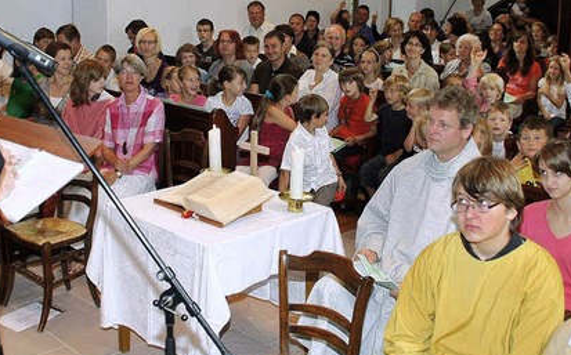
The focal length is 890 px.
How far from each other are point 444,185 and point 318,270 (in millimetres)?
708

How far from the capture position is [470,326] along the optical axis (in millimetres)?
2823

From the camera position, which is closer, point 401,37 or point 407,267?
point 407,267

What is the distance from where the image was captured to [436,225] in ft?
12.3

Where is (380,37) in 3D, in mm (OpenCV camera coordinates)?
(1360, -1990, 12626)

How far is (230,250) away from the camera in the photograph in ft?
12.6

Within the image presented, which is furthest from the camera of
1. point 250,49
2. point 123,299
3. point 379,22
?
point 379,22

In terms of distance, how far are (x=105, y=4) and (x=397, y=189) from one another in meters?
6.65

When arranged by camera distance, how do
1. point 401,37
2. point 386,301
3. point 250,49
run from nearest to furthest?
point 386,301, point 250,49, point 401,37

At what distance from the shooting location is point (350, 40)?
36.9ft

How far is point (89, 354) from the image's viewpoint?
15.0ft

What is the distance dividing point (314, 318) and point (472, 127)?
1066 mm

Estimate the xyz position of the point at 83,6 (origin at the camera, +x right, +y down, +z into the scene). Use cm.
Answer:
(-228, -193, 996)

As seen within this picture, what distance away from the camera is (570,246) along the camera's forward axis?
3.58 meters

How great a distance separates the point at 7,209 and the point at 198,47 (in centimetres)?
795

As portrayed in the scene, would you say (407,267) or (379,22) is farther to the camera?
(379,22)

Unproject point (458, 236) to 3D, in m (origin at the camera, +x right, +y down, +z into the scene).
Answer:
(0.56, 0.19, 2.90)

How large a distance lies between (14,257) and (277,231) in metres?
2.04

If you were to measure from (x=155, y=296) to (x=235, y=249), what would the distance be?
21.8 inches

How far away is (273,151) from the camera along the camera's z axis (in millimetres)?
6208

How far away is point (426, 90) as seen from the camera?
20.3 feet

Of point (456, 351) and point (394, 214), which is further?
point (394, 214)

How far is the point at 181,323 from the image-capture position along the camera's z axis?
14.0 ft
